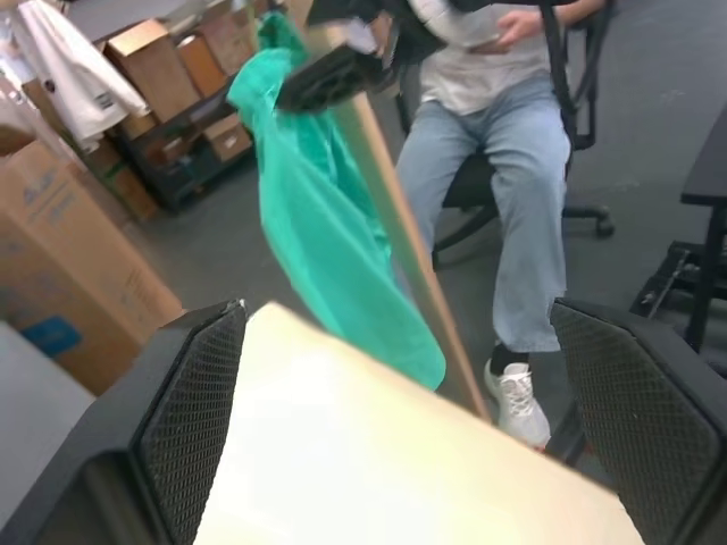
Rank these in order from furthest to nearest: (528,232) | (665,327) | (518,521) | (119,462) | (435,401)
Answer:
(528,232)
(435,401)
(518,521)
(665,327)
(119,462)

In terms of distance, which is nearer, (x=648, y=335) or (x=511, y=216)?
(x=648, y=335)

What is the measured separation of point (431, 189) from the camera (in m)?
1.235

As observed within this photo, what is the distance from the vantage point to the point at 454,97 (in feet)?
3.902

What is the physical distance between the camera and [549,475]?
214 mm

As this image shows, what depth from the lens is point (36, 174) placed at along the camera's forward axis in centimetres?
115.5

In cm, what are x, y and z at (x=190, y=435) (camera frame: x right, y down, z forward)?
(-2.7, 2.5, 7.2)

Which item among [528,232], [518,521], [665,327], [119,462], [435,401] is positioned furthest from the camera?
[528,232]

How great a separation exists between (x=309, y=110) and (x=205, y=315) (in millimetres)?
238

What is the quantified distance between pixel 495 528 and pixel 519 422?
37.35 inches

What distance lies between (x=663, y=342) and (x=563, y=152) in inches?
44.15

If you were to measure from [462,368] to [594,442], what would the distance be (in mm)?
639

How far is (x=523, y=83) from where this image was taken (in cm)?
113.9

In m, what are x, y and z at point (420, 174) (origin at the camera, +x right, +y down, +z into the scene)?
(0.160, -0.282, 1.228)

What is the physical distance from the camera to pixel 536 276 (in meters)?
1.059

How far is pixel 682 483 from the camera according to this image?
6.4 centimetres

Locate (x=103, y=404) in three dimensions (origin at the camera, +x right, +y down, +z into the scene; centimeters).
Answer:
(-3.7, 1.8, 6.5)

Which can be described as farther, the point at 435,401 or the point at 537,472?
the point at 435,401

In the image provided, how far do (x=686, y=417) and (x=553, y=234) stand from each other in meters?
1.062

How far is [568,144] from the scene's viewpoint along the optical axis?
3.586 ft

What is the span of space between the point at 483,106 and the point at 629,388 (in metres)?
1.230

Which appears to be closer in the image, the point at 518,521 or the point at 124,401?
the point at 124,401

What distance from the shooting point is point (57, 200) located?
3.947 feet
